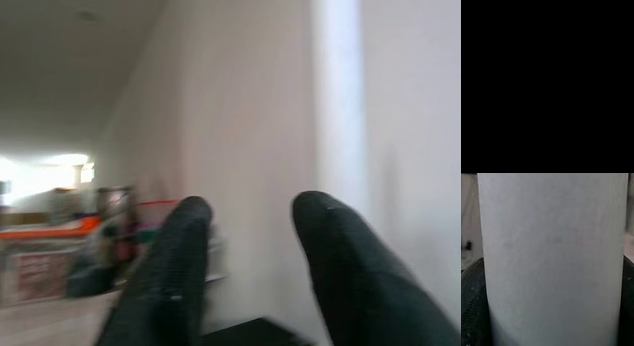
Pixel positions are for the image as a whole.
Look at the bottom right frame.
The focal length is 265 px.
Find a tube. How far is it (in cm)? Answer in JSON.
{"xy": [550, 230], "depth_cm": 5.6}
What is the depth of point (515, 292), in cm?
6.0
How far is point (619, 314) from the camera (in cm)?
6.7
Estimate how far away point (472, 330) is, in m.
0.061
